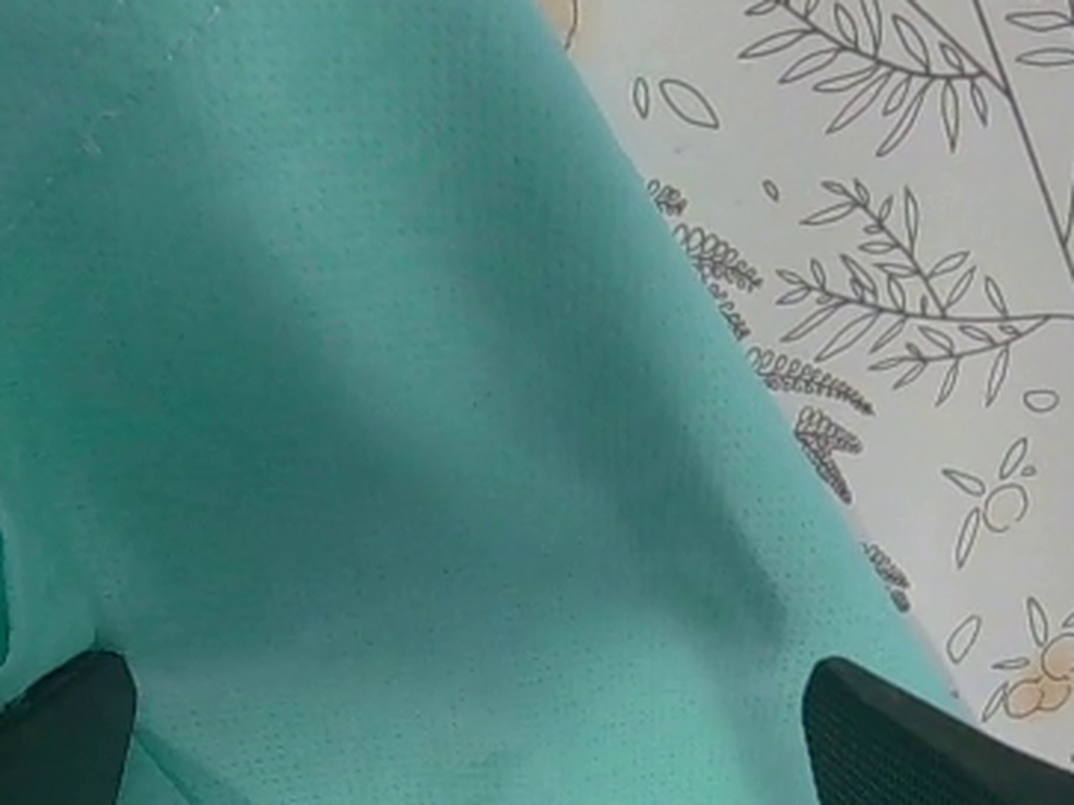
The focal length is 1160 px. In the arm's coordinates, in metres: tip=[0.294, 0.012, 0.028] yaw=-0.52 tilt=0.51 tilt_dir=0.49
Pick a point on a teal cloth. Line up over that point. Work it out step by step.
Teal cloth: at (113, 238)
Spot straight below the gripper: (441, 654)
Gap right in the image ≈ -0.035 m
Gap up in the image ≈ 0.056 m
Image right, in the arm's axes = (cos(yaw), sin(yaw)) = (cos(-0.52), sin(-0.52)) = (0.868, -0.497)
Image up, in the arm's axes = (-sin(yaw), cos(yaw)) = (0.497, 0.868)
Move = gap right × image right + gap up × image up = -0.035 × (0.868, -0.497) + 0.056 × (0.497, 0.868) = (-0.003, 0.066) m
Goal = tip + move = (0.294, 0.012) + (-0.003, 0.066) = (0.291, 0.078) m
Length of the move = √((-0.003)² + 0.066²) = 0.066 m
Lined up before the move (within 0.02 m)? 0.066 ≥ 0.02, so no
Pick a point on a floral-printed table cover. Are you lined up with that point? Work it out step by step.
Floral-printed table cover: at (1028, 131)
Spot straight below the gripper: (441, 654)
Gap right in the image ≈ 0.081 m
Gap up in the image ≈ 0.064 m
Image right, in the arm's axes = (cos(yaw), sin(yaw)) = (cos(-0.52), sin(-0.52)) = (0.868, -0.497)
Image up, in the arm's axes = (-sin(yaw), cos(yaw)) = (0.497, 0.868)
Move = gap right × image right + gap up × image up = 0.081 × (0.868, -0.497) + 0.064 × (0.497, 0.868) = (0.102, 0.015) m
Goal = tip + move = (0.294, 0.012) + (0.102, 0.015) = (0.396, 0.027) m
Length of the move = √(0.102² + 0.015²) = 0.103 m
Lined up (within 0.02 m)? 0.103 ≥ 0.02, so no
